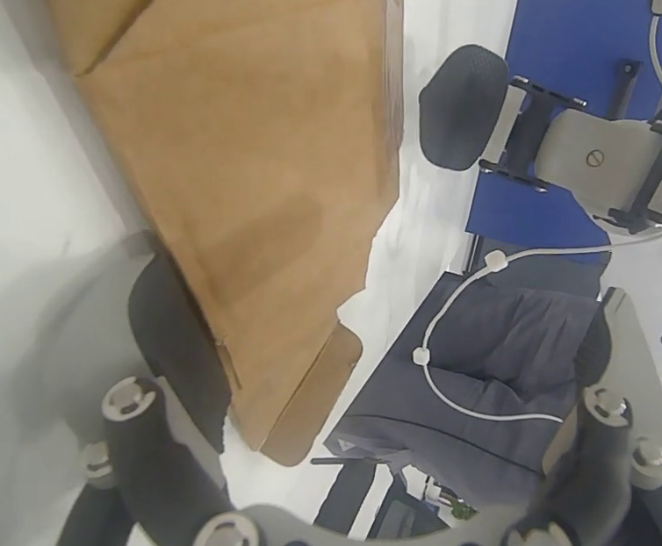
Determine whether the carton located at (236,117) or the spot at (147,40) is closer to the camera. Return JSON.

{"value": "spot at (147,40)"}

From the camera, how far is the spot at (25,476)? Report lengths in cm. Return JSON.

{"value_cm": 9.9}

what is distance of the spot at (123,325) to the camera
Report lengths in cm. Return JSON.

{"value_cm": 9.1}

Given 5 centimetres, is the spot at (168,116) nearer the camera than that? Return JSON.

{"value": false}

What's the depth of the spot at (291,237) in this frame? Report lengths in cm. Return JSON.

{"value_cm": 14.1}

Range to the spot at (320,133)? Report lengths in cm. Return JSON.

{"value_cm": 13.5}

